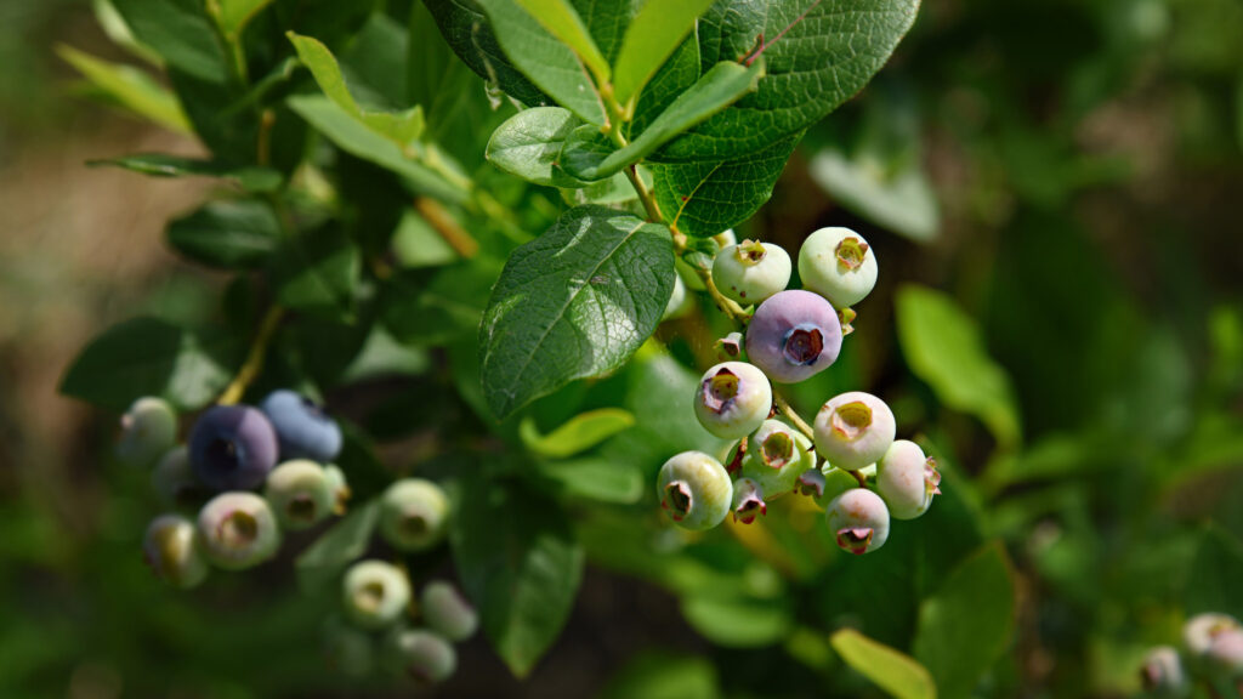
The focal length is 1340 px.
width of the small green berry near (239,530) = 1.3 centimeters
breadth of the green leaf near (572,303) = 1.9 centimeters
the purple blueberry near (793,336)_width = 1.2 centimeters
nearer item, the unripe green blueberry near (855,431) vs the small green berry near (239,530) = the unripe green blueberry
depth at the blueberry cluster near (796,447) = 17.4 centimeters
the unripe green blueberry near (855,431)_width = 1.0 centimeters
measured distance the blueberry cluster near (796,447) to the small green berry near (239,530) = 9.3 centimeters
